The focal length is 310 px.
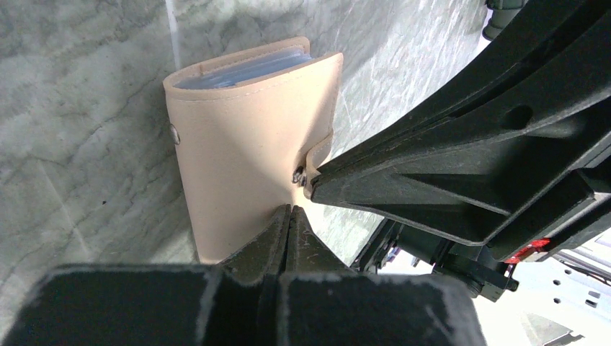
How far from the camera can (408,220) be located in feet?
0.451

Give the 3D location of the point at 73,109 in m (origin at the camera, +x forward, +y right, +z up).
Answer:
(0.082, -0.061, 0.017)

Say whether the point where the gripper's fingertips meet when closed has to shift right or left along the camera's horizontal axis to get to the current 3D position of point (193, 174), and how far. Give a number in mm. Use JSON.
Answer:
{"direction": "left", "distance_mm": 32}

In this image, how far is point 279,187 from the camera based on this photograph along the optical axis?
0.130 meters

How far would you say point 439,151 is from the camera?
10.9cm

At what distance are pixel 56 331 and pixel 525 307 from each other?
0.424 meters

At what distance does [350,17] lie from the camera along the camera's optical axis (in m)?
0.164

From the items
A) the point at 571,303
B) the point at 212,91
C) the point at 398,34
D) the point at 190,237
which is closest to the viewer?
the point at 212,91

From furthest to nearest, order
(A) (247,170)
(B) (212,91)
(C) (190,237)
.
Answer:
(C) (190,237)
(A) (247,170)
(B) (212,91)

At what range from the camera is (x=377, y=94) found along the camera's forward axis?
0.232m

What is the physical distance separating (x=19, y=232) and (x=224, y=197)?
0.057m

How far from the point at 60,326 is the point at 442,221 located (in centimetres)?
13.9

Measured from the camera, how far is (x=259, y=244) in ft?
0.308

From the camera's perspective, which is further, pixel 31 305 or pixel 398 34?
pixel 398 34

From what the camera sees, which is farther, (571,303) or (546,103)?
(571,303)

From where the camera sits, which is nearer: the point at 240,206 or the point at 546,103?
the point at 546,103

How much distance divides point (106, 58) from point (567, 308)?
42.8cm

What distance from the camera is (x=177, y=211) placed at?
0.124 metres

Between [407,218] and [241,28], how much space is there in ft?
0.337

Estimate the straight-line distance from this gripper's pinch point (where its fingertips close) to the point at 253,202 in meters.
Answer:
0.031

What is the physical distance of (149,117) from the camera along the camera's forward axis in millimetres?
99

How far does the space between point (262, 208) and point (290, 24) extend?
78 millimetres

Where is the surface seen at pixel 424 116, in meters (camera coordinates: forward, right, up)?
(0.120, 0.046, 0.023)

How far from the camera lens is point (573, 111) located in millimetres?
87

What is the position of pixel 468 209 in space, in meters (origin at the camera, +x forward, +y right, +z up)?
(0.141, 0.075, -0.016)

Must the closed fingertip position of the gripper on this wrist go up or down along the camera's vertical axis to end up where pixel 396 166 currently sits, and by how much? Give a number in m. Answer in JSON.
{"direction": "up", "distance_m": 0.021}

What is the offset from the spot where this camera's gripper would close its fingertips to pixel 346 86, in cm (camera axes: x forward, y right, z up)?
(4.0, 3.1, 7.2)
